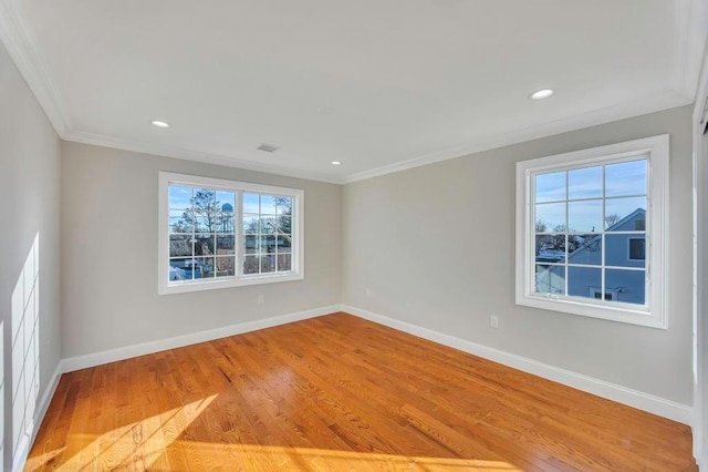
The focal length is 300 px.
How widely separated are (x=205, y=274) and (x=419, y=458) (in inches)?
130

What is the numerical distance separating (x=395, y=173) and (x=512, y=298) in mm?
2305

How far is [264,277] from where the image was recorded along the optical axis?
4.49m

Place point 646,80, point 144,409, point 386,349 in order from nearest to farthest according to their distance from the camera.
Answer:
point 646,80, point 144,409, point 386,349

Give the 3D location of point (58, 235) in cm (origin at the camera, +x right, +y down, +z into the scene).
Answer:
(-286, -1, 291)

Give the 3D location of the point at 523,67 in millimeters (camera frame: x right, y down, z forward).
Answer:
(1063, -1056, 1888)

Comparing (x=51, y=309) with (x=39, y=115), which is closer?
(x=39, y=115)

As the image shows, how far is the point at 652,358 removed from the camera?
2365 mm

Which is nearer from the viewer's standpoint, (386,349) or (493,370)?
(493,370)

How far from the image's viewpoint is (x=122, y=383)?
279 cm

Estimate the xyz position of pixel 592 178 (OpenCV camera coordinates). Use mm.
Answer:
(2174, -520, 2750)

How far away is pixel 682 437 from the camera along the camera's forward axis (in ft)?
6.79

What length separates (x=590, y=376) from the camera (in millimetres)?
2658

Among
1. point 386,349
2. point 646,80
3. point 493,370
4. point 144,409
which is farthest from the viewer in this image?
point 386,349

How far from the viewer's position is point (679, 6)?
137 cm

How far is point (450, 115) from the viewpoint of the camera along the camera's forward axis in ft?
8.66

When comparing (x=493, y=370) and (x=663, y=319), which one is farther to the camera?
(x=493, y=370)

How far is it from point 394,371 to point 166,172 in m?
3.46

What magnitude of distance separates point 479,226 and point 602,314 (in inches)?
53.3

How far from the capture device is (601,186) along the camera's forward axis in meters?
2.70

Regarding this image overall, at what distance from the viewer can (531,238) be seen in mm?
3094

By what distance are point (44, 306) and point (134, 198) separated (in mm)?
1383

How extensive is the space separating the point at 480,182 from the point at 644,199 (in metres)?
1.38
